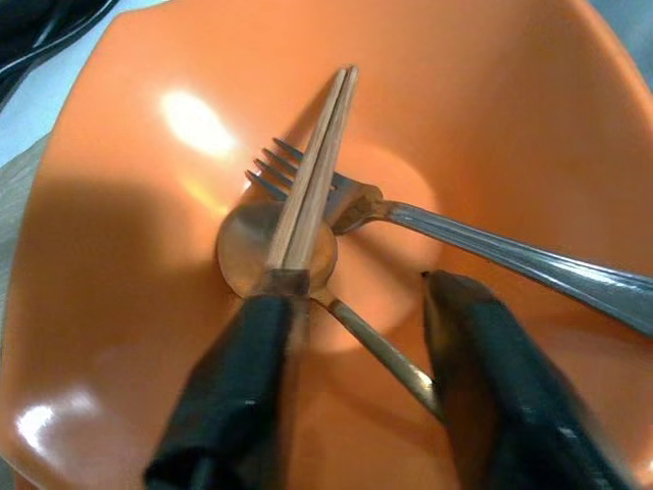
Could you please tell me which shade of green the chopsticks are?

They are light brown, not green.

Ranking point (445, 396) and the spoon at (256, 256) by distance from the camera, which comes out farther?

the spoon at (256, 256)

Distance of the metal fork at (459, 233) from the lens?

approx. 118 millimeters

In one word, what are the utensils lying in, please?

Bowl

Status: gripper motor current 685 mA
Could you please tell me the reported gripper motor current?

The gripper motor current is 685 mA.

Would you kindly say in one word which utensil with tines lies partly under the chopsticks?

Fork

